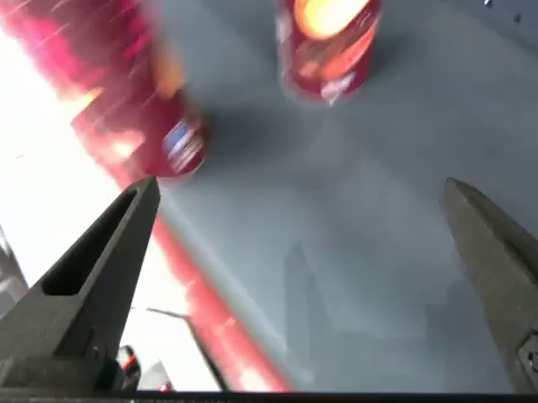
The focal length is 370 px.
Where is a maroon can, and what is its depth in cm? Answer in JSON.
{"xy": [327, 28], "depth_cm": 22.2}
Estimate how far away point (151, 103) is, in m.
0.184
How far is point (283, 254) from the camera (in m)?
0.230
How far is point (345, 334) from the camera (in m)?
0.209
